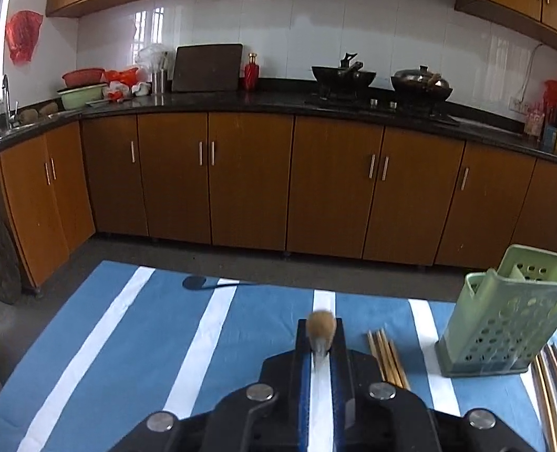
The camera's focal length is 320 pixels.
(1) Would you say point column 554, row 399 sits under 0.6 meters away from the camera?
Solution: yes
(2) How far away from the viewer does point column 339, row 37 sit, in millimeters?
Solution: 1617 millimeters
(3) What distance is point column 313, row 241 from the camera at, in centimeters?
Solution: 157.4 centimeters
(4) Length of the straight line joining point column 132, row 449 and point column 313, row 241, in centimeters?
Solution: 153.9 centimeters
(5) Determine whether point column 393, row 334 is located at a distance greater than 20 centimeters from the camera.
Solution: yes
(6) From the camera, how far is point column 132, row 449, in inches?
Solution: 2.0 inches
